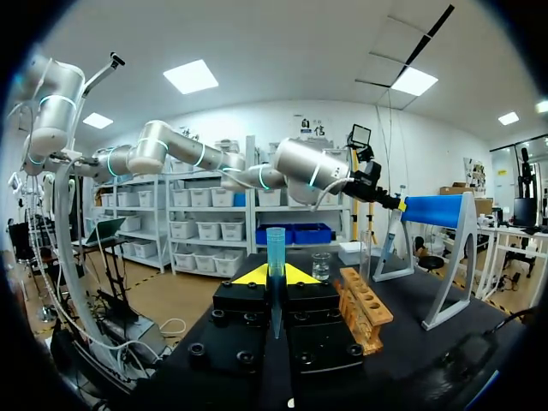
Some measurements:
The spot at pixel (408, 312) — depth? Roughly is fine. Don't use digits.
Twenty-seven centimetres
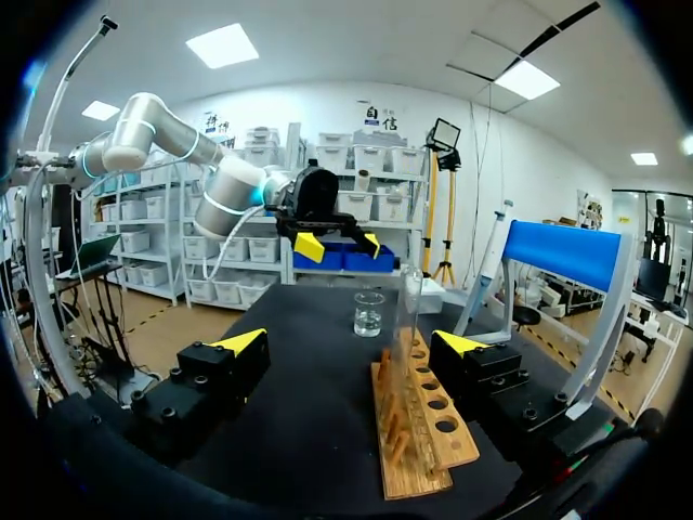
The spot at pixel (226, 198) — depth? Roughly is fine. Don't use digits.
Thirty-eight centimetres
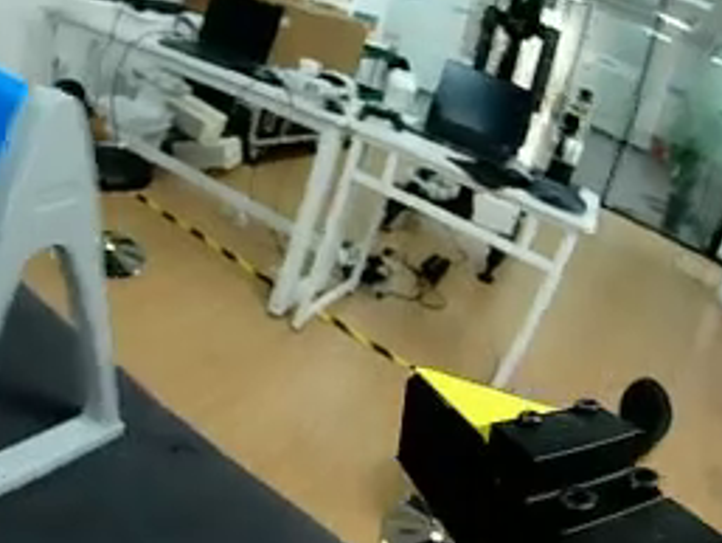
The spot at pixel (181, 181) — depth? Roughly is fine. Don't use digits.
Two hundred eighty-five centimetres
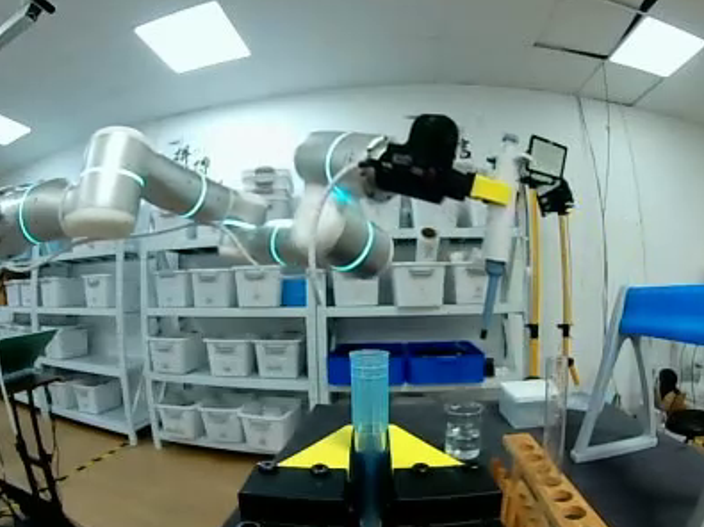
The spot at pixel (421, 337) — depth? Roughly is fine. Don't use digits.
Two hundred forty-nine centimetres
